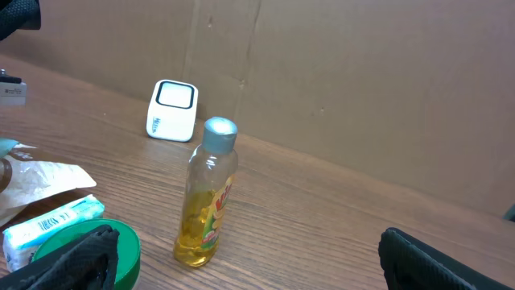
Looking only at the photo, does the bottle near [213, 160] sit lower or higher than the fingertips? higher
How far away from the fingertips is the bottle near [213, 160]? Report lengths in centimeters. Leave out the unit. 15.0
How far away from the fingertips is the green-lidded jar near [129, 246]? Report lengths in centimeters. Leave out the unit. 14.3
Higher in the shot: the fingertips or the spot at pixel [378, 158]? the spot at pixel [378, 158]
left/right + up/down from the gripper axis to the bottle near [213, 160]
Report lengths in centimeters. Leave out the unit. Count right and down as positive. (-3.9, 4.2)
